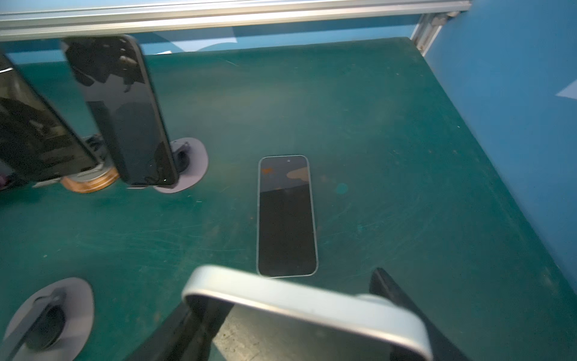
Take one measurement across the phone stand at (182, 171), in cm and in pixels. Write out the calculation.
Physical size: about 8.2 cm
Edges: (175, 192), (195, 138)
Apparent size = sqrt((195 - 175)^2 + (192 - 138)^2) = 58 px
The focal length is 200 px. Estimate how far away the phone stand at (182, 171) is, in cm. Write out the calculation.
Depth = focal length * physical size / apparent size = 200 * 8.2 / 58 = 28.3 cm
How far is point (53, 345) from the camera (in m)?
0.20
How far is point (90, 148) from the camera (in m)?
0.24
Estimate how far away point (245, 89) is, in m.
0.37
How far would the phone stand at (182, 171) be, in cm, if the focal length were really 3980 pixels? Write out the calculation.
Depth = focal length * physical size / apparent size = 3980 * 8.2 / 58 = 562.7 cm
